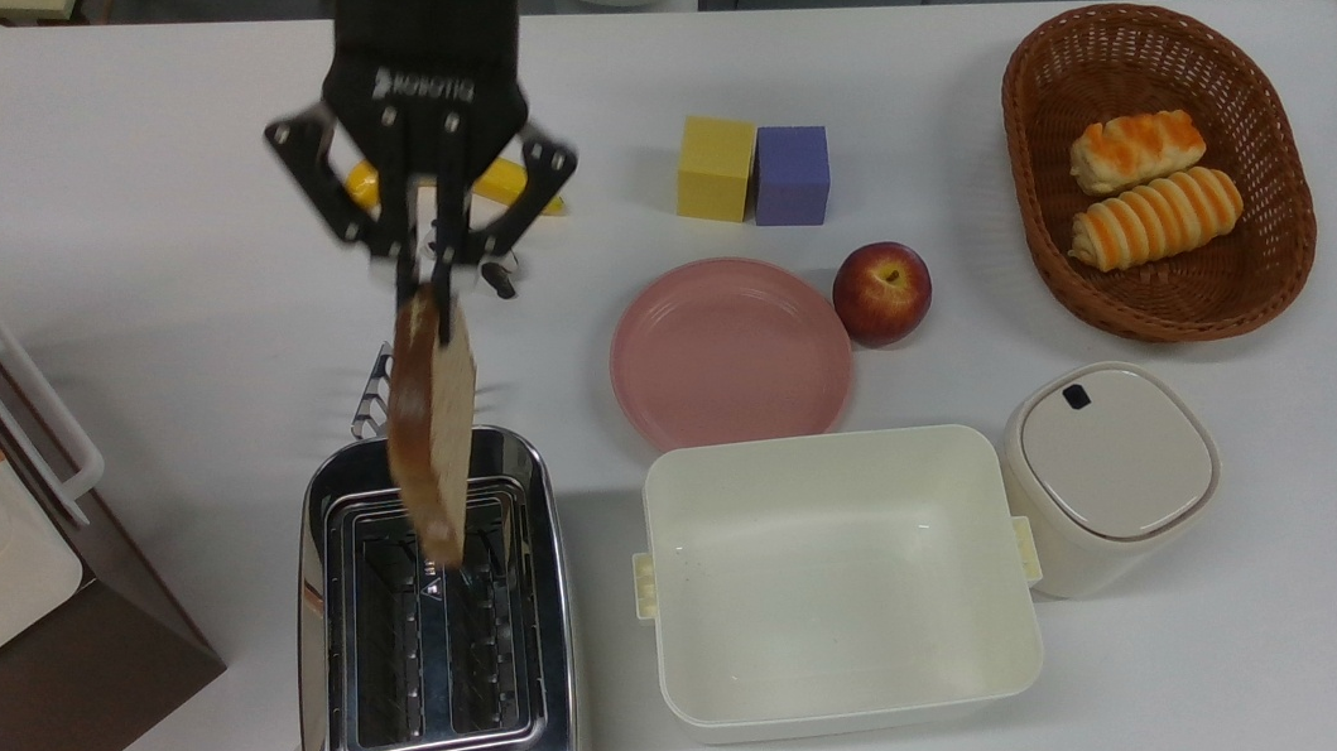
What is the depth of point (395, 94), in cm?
46.3
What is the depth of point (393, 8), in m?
0.43
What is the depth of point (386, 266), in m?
0.49
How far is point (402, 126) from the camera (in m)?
0.46
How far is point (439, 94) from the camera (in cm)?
46.5
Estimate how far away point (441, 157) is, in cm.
46.7
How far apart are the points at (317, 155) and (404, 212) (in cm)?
4.3
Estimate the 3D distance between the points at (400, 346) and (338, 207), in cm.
6.5
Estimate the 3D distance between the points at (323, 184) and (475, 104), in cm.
7.2
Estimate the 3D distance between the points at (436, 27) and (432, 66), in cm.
2.9
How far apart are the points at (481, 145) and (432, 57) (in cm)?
4.5
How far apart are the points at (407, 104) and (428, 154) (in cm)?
2.2
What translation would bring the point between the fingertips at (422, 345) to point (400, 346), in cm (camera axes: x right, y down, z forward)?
-0.7, 0.1, -1.1
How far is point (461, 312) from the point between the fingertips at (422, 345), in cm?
2.5
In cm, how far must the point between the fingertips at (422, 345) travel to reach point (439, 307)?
2.5
